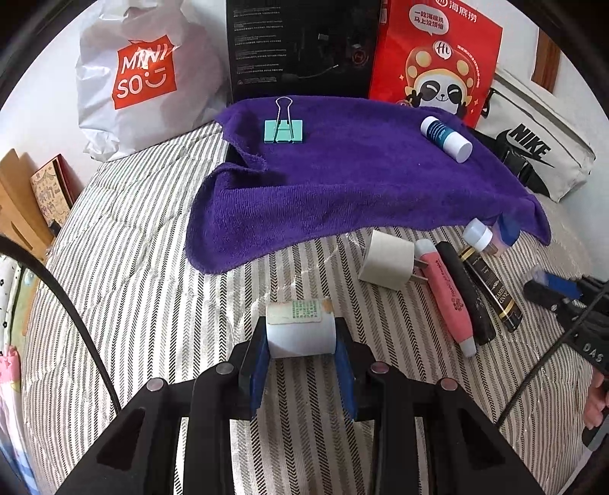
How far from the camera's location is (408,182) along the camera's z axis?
19.8cm

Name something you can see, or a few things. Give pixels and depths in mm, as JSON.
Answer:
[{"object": "striped quilt", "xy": [126, 266], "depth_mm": 146}, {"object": "white labelled bottle", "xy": [299, 331], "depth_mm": 97}]

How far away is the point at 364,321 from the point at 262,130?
0.23 m

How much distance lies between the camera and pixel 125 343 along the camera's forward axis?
0.375 feet

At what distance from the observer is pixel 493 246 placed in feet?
0.50

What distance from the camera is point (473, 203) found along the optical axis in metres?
0.15

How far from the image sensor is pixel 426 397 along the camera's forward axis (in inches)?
2.42

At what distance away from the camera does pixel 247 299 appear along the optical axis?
136 mm

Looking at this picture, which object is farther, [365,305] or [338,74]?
[338,74]

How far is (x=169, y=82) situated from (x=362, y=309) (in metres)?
0.30

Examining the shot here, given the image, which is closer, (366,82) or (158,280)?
(158,280)

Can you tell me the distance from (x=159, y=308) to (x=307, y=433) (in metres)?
0.12

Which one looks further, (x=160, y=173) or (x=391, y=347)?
(x=160, y=173)

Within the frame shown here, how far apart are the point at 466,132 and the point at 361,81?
0.583 ft

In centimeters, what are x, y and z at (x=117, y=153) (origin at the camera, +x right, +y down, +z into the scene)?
(-26.7, -16.1, 23.4)

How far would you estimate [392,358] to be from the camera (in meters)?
0.12

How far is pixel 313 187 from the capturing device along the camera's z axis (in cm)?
13.6

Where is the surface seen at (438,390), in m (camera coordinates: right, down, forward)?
(0.046, 0.042, 0.059)
